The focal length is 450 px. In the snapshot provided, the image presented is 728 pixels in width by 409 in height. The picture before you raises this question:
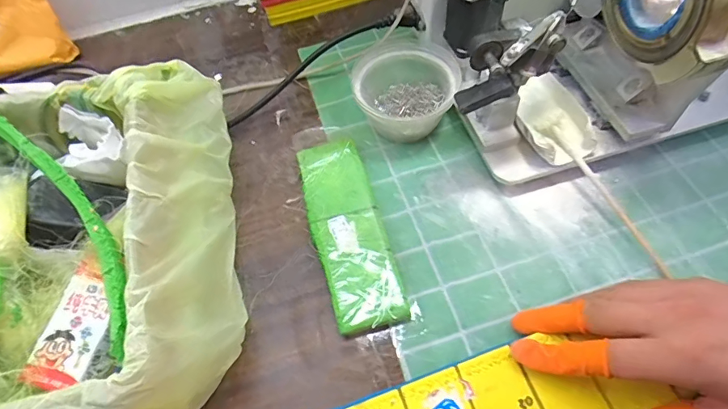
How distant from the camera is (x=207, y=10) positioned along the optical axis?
58.7 centimetres

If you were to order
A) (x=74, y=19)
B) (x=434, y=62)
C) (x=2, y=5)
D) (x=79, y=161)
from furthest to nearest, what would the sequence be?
1. (x=74, y=19)
2. (x=2, y=5)
3. (x=434, y=62)
4. (x=79, y=161)

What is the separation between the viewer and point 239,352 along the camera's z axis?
0.334 metres

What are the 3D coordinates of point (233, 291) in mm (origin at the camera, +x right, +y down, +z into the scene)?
(-104, 69, 360)

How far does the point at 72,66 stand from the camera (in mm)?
531

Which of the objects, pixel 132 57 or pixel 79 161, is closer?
pixel 79 161

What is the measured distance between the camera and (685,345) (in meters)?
0.242

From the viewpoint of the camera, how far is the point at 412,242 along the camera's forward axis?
0.382 metres

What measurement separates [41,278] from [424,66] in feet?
1.181

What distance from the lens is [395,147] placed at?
1.432ft

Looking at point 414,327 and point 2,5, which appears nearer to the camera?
point 414,327

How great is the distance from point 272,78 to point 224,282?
9.90 inches

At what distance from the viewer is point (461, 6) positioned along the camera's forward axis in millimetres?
390

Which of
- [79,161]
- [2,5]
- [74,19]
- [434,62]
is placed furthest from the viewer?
[74,19]

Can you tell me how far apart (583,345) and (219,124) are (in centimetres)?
34.3

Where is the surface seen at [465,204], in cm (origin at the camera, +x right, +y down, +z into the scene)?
(8.9, 0.0, 39.7)

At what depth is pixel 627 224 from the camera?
14.47 inches

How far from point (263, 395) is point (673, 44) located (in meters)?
0.363

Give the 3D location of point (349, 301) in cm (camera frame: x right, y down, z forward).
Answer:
(-1.1, 7.4, 34.4)

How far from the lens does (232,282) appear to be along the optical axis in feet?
1.194

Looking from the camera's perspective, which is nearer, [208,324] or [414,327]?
[208,324]

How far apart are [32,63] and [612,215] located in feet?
2.084

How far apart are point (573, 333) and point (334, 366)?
0.167 metres
